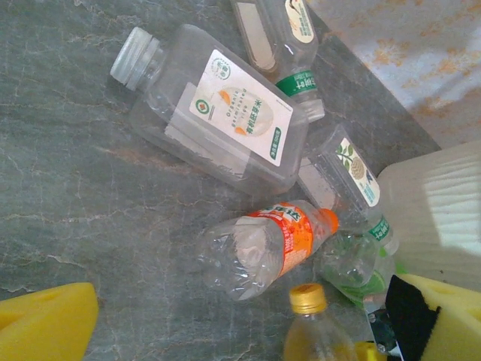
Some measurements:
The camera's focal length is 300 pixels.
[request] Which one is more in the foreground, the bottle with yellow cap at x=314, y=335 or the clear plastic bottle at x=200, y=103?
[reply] Going with the clear plastic bottle.
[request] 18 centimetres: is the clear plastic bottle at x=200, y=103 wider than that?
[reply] no
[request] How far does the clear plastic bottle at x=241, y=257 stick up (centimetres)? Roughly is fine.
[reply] I'd say 6 centimetres.
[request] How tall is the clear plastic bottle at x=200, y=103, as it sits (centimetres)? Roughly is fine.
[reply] It's 5 centimetres tall.
